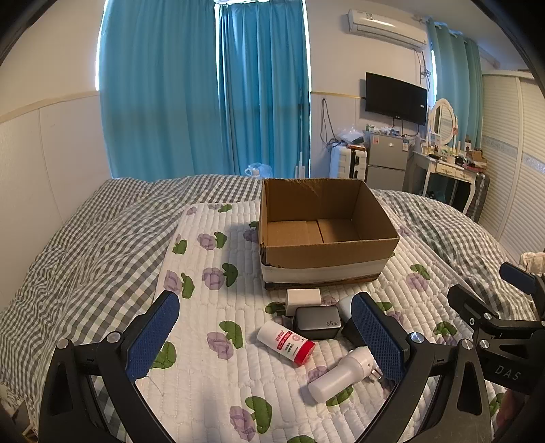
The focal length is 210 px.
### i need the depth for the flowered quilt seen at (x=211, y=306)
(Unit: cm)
29.8 centimetres.

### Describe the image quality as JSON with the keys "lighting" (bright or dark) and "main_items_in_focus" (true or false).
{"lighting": "bright", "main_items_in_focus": true}

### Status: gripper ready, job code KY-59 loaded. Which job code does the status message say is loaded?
The loaded job code is KY-59.

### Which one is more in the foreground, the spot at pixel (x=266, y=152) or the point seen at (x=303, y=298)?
The point seen at (x=303, y=298).

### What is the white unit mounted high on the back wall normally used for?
Cooling the room

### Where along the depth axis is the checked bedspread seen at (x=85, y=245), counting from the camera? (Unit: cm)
43.0 centimetres.

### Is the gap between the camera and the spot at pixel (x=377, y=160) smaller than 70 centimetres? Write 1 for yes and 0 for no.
0

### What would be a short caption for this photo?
Robot gripper over a cluttered bed

